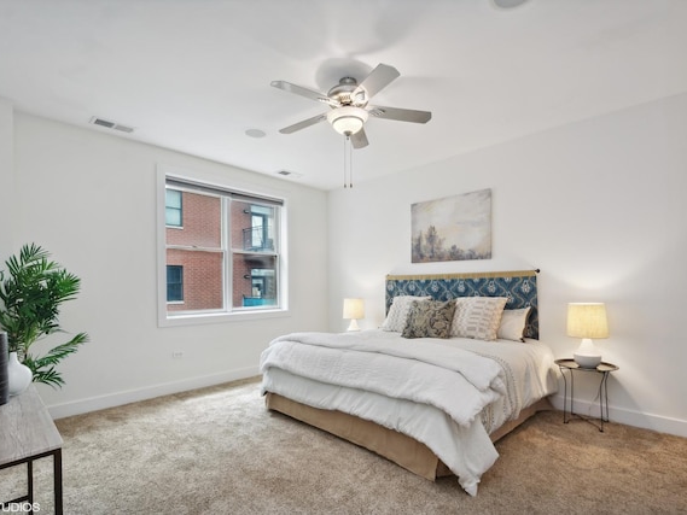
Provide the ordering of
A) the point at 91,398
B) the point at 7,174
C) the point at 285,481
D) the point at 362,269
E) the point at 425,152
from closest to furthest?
the point at 285,481 < the point at 7,174 < the point at 91,398 < the point at 425,152 < the point at 362,269

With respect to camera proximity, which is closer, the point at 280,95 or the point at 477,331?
the point at 280,95

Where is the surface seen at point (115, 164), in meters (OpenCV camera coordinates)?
(-2.25, -0.91, 3.78)

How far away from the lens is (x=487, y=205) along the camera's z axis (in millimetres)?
4258

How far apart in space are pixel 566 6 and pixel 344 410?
2.78 meters

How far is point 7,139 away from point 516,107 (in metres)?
4.06

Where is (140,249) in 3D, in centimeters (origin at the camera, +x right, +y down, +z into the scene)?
(-208, -9, 395)

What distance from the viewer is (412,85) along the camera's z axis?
2860 mm

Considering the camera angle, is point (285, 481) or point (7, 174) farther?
point (7, 174)

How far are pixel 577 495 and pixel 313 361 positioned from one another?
186 cm

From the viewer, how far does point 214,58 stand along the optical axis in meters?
2.49

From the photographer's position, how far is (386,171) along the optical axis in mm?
5098

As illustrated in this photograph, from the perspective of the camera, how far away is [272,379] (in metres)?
3.48

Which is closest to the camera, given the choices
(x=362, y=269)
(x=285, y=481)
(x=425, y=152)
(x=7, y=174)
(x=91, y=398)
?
(x=285, y=481)

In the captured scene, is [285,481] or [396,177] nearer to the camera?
[285,481]

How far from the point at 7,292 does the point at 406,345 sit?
278 cm

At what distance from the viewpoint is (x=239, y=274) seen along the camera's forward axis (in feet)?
16.6

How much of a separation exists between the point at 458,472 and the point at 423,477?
264 mm

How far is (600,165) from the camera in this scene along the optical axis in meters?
3.54

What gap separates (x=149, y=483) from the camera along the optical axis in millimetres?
2303

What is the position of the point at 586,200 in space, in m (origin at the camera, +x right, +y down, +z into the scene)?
(2.18, -0.51, 3.61)

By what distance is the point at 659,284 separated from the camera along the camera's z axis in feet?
10.5

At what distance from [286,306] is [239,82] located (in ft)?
10.7
